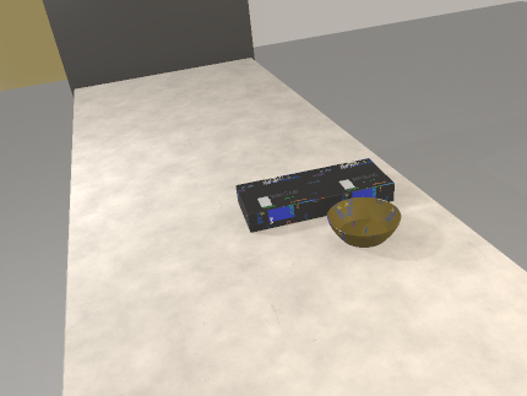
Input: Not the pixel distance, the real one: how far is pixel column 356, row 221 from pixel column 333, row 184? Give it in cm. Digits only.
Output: 7.7
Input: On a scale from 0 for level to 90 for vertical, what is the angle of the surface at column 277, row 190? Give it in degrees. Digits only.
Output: 0
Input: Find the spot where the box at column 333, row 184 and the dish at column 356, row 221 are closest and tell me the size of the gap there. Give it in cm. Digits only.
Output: 1.5
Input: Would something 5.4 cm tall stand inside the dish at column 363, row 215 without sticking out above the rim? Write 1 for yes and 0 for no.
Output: 0
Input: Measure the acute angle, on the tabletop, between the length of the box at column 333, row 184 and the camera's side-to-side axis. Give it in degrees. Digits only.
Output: 14
